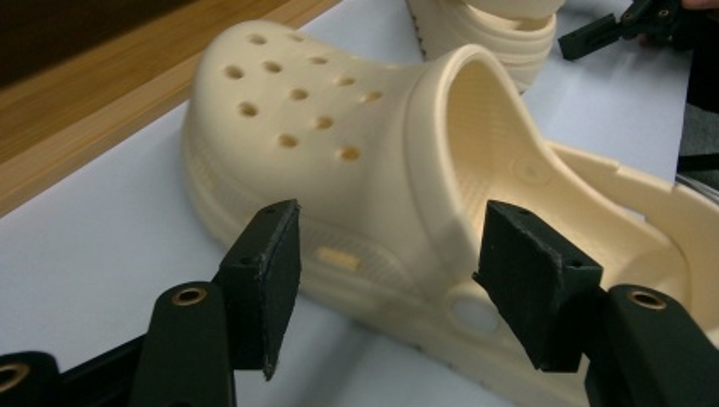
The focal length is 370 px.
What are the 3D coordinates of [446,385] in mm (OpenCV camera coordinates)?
(39, 82, 166)

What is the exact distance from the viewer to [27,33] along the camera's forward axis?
0.242m

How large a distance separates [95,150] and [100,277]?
0.246 ft

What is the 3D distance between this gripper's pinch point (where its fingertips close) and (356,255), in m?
0.036

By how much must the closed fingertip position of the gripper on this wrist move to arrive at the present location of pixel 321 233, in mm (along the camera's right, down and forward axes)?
(-24, 4, 26)

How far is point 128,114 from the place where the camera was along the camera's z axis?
213 millimetres

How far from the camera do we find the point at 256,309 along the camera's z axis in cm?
7.0

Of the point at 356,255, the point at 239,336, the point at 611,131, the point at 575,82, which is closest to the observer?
the point at 239,336

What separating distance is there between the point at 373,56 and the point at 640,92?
224mm

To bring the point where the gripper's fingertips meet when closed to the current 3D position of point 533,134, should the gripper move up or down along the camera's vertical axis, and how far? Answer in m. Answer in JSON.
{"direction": "up", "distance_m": 0.040}

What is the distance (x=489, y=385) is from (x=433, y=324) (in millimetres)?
44

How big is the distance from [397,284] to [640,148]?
0.239 metres

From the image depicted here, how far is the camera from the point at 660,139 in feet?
0.903

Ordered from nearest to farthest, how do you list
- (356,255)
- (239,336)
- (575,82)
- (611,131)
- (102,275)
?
(239,336)
(356,255)
(102,275)
(611,131)
(575,82)

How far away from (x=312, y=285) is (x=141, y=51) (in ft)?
0.674

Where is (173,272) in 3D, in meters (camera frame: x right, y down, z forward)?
(-0.089, 0.033, 0.176)

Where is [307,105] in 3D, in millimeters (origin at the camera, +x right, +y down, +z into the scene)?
(-22, -41, 155)

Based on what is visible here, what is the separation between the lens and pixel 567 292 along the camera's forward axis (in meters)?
0.070

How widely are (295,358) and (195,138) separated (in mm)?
108

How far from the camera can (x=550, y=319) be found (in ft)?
0.237

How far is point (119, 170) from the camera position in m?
0.201

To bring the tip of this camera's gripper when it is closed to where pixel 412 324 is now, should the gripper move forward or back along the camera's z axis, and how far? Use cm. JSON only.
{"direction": "forward", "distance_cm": 4.2}

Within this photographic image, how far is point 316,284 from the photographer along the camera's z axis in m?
0.162

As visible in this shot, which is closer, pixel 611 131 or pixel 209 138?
pixel 209 138

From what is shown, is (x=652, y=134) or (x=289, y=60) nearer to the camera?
(x=289, y=60)

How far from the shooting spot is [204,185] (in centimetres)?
16.7

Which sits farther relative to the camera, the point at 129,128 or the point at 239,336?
the point at 129,128
